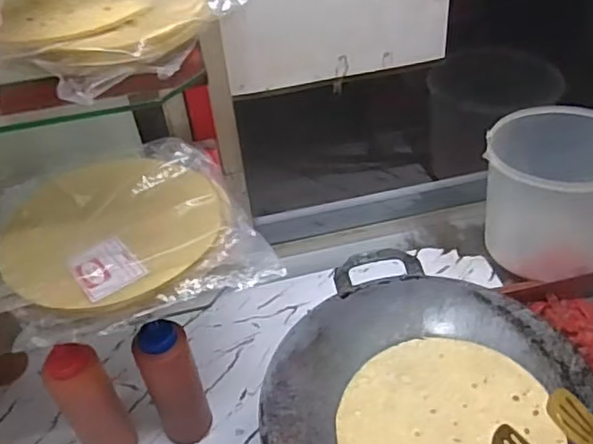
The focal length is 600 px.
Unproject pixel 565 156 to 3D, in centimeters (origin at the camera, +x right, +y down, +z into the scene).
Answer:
(39.9, -9.7, 89.0)

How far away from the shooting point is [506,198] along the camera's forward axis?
0.89 meters

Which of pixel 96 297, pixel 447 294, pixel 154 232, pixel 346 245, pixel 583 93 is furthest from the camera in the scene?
pixel 583 93

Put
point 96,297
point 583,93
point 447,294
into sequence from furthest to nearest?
point 583,93 → point 447,294 → point 96,297

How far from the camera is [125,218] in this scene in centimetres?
62.3

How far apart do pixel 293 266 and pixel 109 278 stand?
43.5 centimetres

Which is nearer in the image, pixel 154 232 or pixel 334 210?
pixel 154 232

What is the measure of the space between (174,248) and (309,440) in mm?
230

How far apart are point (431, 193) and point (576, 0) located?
50.6 cm

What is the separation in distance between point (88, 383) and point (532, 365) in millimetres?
477

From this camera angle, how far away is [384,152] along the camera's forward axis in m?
1.20

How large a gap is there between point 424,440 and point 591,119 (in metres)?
0.54

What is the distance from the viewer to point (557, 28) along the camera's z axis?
123.2cm

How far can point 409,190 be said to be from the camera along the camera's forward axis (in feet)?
3.53

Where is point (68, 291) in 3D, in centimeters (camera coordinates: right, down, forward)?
(-20.7, 6.3, 54.5)

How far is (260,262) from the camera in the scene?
0.60 m

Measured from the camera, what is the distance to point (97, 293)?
542mm

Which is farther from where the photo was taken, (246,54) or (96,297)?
(246,54)

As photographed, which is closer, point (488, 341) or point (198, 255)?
point (198, 255)

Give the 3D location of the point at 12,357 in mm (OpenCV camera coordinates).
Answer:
(-400, 192, 847)

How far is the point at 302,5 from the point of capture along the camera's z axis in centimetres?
72.8

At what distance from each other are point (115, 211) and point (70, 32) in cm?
23.7

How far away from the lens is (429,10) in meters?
0.75
